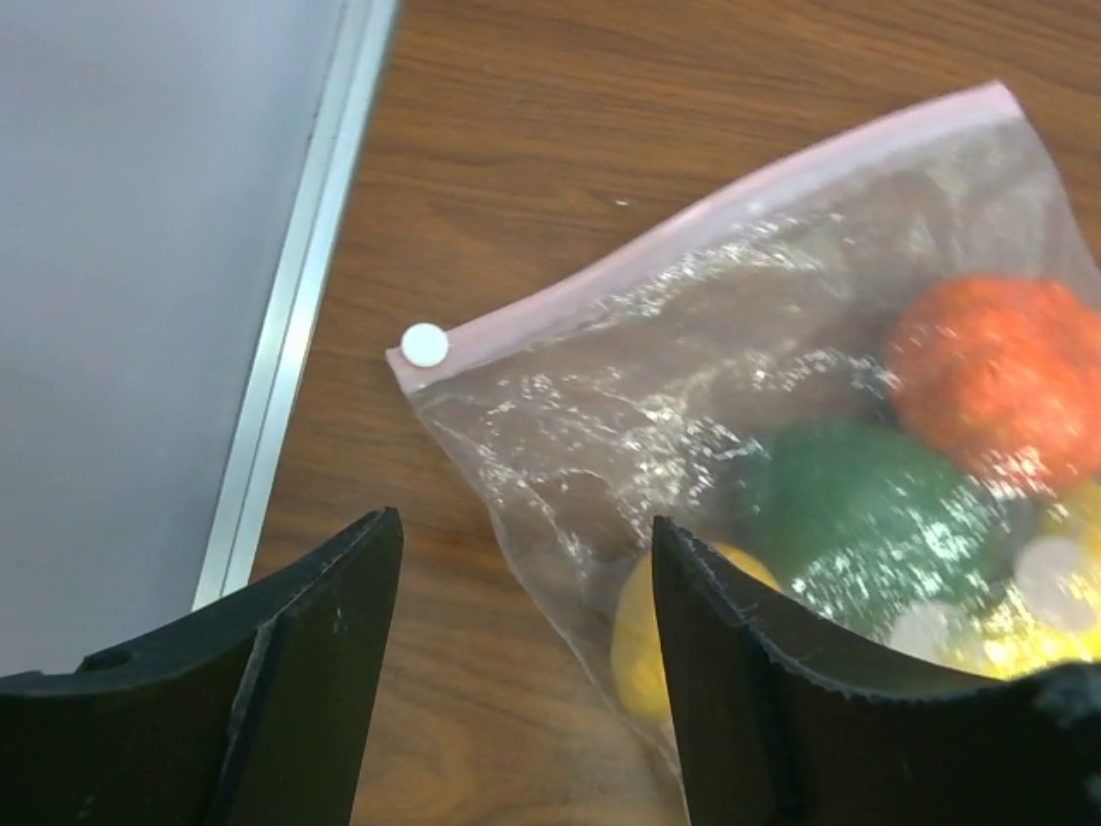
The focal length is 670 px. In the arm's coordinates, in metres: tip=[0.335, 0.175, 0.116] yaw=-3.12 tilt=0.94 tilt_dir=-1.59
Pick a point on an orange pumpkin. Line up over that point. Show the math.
Orange pumpkin: pixel (991, 353)
Going straight down, the gripper lands at: (518, 511)
Offset right in the image ≈ 0.146 m
Offset up in the image ≈ 0.050 m
Image right, in the arm's axes = (cos(yaw), sin(yaw)) = (cos(-3.12), sin(-3.12)) = (-1.000, -0.022)
Image up, in the arm's axes = (-sin(yaw), cos(yaw)) = (0.022, -1.000)
Move = offset right × image right + offset up × image up = 0.146 × (-1.000, -0.022) + 0.050 × (0.022, -1.000) = (-0.145, -0.053) m
Target = tip + move = (0.335, 0.175) + (-0.145, -0.053) = (0.190, 0.122) m
Length of the move = √((-0.145)² + (-0.053)²) = 0.154 m
Lined up before moving (within 0.02 m)? 0.154 ≥ 0.02, so no
